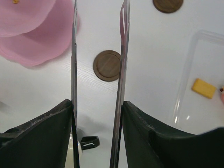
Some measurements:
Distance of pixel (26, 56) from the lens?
16.4 in
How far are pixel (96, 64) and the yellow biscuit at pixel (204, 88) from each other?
11.7 in
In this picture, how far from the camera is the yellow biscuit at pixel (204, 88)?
16.7 in
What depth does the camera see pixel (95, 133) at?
16.1 in
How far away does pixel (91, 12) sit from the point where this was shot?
17.6 in
